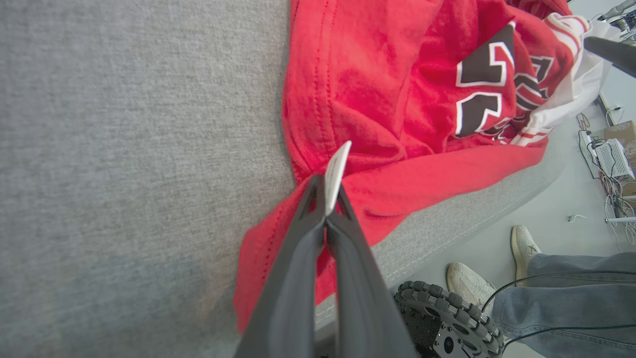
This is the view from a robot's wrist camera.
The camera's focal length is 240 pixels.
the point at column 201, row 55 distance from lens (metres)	0.10
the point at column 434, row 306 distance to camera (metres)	0.40
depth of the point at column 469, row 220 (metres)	0.20
